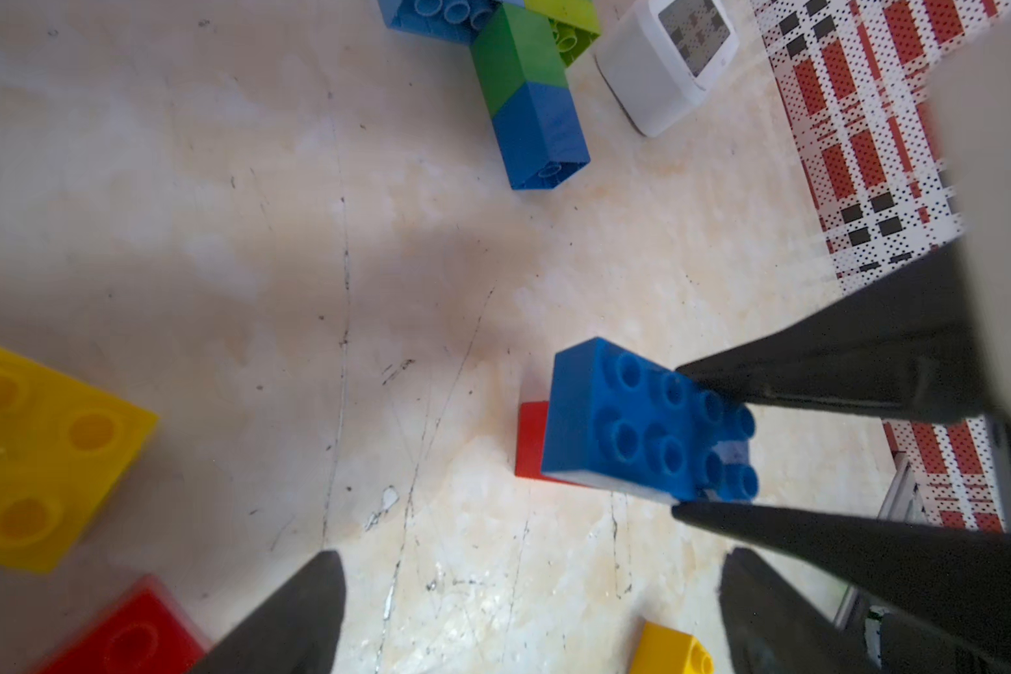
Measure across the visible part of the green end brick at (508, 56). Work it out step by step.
True size ≈ 4.3 cm
Opposite edges: (476, 67), (554, 41)
Apparent size = √((554 - 476)² + (67 - 41)²) = 82 px
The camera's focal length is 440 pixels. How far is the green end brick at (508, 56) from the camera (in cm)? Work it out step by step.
Distance from the camera = focal length · true size / apparent size = 440 · 4.3 / 82 = 23.1 cm
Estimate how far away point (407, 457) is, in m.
0.169
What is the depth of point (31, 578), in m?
0.106
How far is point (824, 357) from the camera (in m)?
0.103
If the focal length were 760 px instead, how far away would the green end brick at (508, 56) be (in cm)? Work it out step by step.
Distance from the camera = focal length · true size / apparent size = 760 · 4.3 / 82 = 39.9 cm
